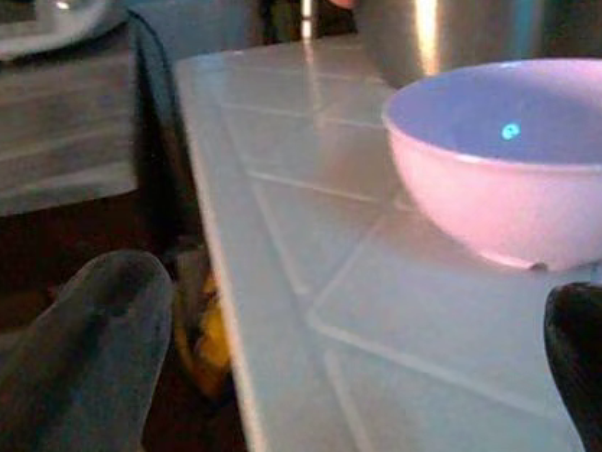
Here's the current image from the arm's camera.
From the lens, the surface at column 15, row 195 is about 36.6 cm away.
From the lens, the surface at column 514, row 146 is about 29.2 cm away.
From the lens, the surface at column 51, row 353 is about 6.7 cm away.
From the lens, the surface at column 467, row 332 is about 20.9 cm away.
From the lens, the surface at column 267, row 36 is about 84.8 cm away.
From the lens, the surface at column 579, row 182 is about 17.9 cm away.
